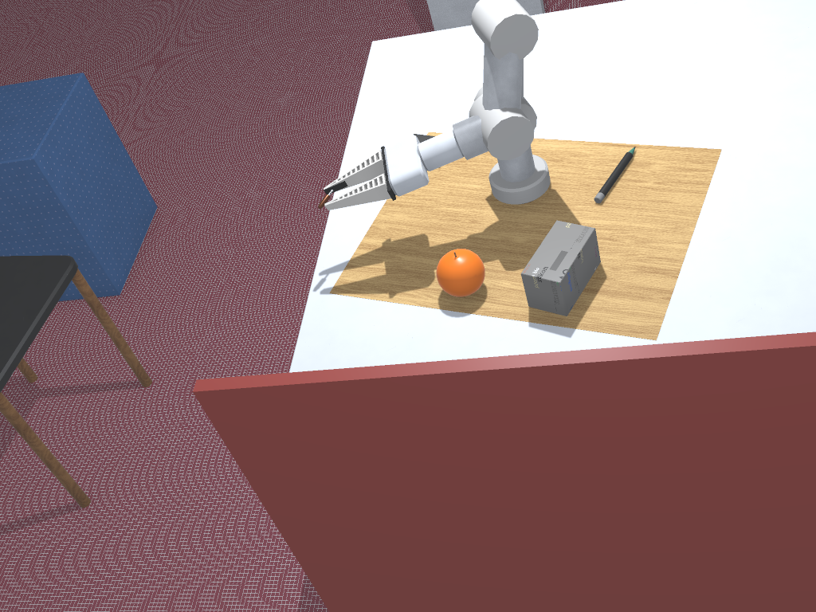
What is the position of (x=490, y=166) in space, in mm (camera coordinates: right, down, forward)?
(148, -251, 1831)

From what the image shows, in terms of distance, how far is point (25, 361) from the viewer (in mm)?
2852

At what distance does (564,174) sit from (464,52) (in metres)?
0.49

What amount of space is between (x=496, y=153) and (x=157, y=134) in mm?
2350

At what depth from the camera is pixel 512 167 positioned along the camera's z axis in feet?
5.59

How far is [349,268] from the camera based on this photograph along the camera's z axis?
1.73 metres

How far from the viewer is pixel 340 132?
3373mm

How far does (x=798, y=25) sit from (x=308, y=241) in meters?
1.55

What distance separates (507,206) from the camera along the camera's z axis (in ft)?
5.71

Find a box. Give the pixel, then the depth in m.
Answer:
[561,268], 1.502 m

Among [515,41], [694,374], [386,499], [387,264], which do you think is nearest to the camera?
[694,374]

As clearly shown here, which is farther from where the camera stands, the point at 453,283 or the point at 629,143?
the point at 629,143

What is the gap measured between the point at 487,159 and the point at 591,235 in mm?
370

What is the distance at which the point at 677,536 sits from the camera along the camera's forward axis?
4.654 ft

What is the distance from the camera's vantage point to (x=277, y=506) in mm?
1481

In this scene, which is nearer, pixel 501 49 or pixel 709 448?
pixel 709 448

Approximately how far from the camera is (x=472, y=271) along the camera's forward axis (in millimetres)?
1570

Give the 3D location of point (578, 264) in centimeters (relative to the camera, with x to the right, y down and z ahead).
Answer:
(25.5, -6.1, 152.4)
